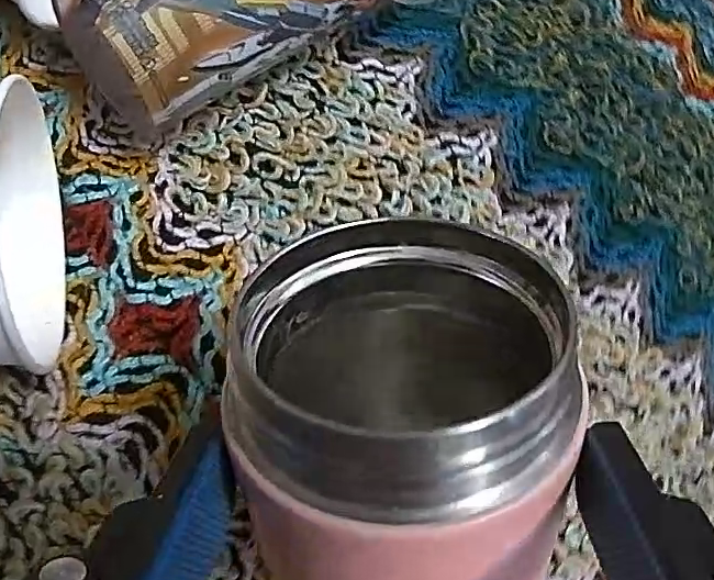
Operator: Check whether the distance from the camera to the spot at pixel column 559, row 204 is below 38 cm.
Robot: Yes
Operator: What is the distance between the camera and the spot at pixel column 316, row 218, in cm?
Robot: I'd estimate 21.5 cm.
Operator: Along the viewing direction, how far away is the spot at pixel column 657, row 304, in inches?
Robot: I'd say 9.7 in.
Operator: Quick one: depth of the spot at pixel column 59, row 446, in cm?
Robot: It's roughly 17.3 cm from the lens.
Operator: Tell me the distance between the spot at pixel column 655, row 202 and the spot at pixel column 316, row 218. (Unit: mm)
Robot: It's about 143 mm.
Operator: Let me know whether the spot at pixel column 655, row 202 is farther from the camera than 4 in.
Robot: Yes
